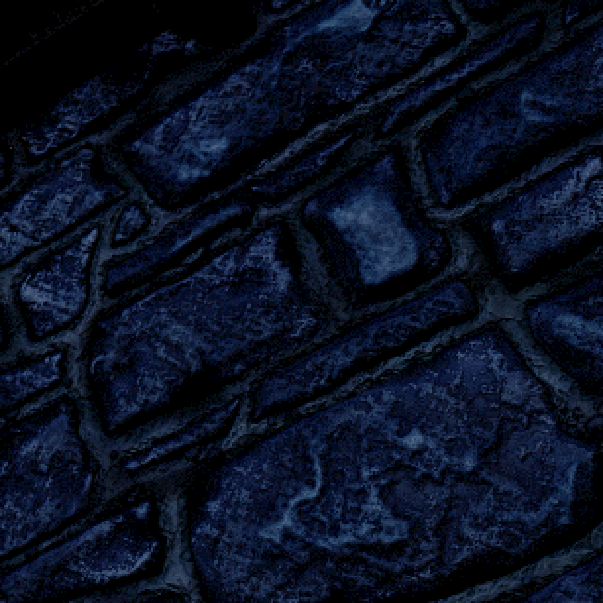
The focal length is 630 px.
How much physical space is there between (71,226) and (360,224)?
1.16 m

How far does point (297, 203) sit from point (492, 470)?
1098 millimetres

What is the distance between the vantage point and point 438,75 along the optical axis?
214 centimetres

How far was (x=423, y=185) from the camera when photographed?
204 centimetres

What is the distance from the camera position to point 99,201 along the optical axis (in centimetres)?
254

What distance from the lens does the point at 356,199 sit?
6.94 ft

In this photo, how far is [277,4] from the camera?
250cm

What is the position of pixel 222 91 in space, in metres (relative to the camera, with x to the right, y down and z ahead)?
(-0.27, -0.78, 2.47)

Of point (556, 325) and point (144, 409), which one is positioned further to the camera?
point (144, 409)

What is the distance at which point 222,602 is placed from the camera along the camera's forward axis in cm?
188

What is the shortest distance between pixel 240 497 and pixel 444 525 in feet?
2.11

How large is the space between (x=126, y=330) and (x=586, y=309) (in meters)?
1.54

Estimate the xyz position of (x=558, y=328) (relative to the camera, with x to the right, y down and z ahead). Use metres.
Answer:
(0.75, 0.08, 1.73)

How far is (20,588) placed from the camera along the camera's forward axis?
2164 mm

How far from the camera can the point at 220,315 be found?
2.18 meters

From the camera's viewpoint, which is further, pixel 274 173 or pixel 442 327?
pixel 274 173

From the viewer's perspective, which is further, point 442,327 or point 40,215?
point 40,215

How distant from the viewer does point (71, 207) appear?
2.59m

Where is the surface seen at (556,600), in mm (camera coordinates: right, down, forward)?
(670, 782, 1523)

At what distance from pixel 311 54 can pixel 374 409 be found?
1331 millimetres

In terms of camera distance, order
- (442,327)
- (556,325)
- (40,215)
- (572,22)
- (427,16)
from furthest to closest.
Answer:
(40,215) → (427,16) → (572,22) → (442,327) → (556,325)

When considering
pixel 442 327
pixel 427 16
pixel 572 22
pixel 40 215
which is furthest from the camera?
pixel 40 215

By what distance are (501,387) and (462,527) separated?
0.41m
